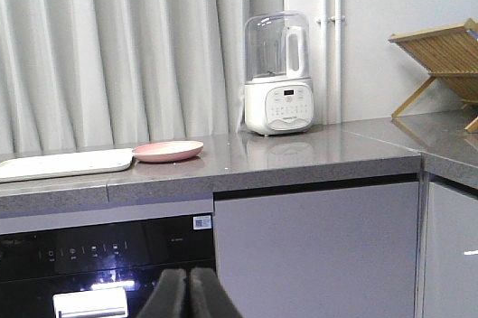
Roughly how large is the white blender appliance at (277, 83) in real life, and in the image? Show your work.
True size ≈ 36.0 cm
Edge pixels: (276, 13), (279, 134)
Size in pixels = √((279 - 276)² + (134 - 13)²) = 121 px
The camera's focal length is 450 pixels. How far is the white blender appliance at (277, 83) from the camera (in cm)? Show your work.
Depth = focal length · true size / size in pixels = 450 · 36.0 / 121 = 133.9 cm
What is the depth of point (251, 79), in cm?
148.8
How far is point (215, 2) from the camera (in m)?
1.48
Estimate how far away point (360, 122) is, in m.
1.53
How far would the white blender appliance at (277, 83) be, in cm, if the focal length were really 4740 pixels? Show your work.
Depth = focal length · true size / size in pixels = 4740 · 36.0 / 121 = 1410.2 cm
